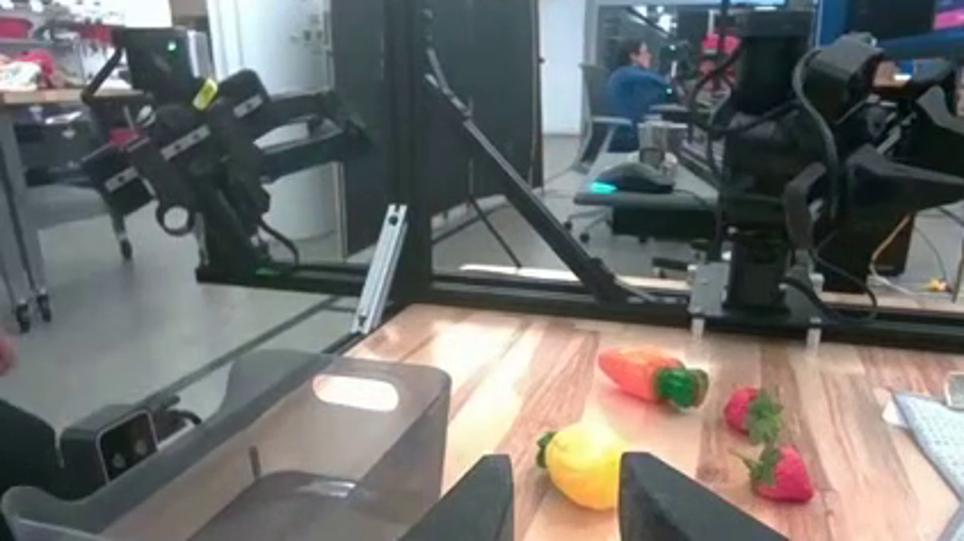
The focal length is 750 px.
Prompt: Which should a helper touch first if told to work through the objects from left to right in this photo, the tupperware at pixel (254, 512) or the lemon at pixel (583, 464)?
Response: the tupperware

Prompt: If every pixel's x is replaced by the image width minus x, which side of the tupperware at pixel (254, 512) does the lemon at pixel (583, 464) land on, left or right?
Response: left

